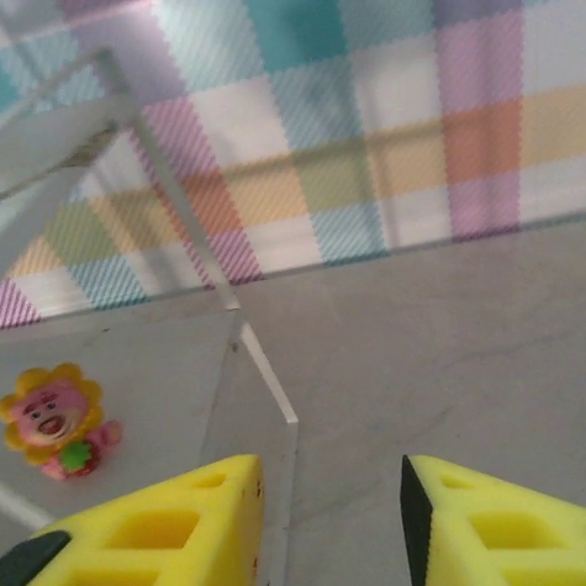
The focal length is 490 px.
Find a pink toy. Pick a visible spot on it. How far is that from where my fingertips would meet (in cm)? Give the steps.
Where the fingertips would meet: pixel (333, 480), depth ≈ 9.3 cm
Pink toy: pixel (53, 413), depth ≈ 27.8 cm
Forward = object depth - fingertip depth = 27.8 - 9.3 = 18.5 cm
Right of the fingertips ≈ -15.9 cm
Down from the fingertips ≈ 3.2 cm
Distance = sqrt(forward^2 + right^2 + down^2) = sqrt(18.5^2 + (-15.9)^2 + 3.2^2) = 24.6 cm
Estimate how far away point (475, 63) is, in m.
0.502
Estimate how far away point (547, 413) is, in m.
0.431
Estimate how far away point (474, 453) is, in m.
0.420
